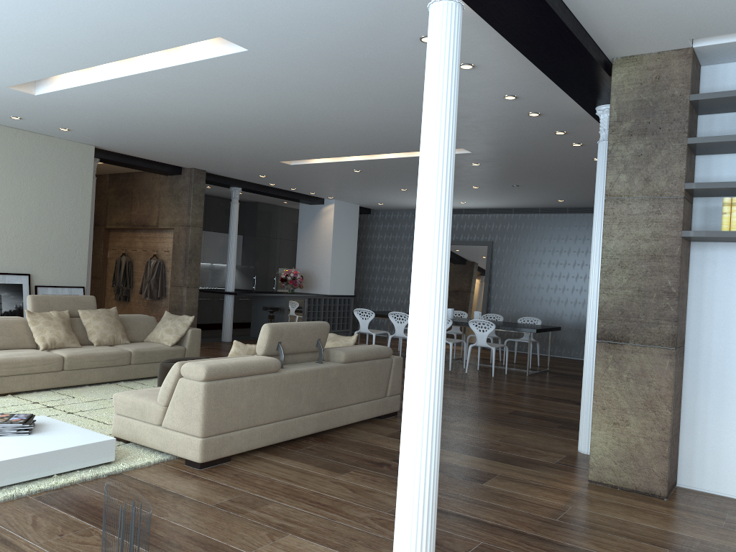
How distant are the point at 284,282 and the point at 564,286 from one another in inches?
224

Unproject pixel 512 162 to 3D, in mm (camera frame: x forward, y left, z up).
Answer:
(8453, -1911, 1511)

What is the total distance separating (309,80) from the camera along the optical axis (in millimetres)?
5436

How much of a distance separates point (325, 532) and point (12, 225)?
22.3 ft

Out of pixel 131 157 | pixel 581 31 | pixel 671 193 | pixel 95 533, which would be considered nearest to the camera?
pixel 95 533

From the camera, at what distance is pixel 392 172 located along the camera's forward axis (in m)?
9.87

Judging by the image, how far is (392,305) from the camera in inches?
590

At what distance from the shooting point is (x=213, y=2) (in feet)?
13.0

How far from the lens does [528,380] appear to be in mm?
9255

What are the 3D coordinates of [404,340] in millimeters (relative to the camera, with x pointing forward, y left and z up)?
(14326, -816, -1446)

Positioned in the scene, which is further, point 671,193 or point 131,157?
point 131,157

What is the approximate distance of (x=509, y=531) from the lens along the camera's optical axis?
3507mm

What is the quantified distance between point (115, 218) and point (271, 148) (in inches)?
184

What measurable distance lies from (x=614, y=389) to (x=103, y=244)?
33.1 feet

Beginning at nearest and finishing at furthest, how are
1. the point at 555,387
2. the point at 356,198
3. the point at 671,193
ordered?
the point at 671,193, the point at 555,387, the point at 356,198

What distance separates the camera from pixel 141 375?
24.0 ft

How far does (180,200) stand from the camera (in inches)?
422

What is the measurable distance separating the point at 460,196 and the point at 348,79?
704cm

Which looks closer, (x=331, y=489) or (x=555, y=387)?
(x=331, y=489)

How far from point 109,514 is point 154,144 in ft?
20.6

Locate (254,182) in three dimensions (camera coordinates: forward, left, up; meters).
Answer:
(12.12, 2.17, 1.77)

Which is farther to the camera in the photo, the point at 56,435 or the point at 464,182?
the point at 464,182

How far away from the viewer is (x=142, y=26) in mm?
4431
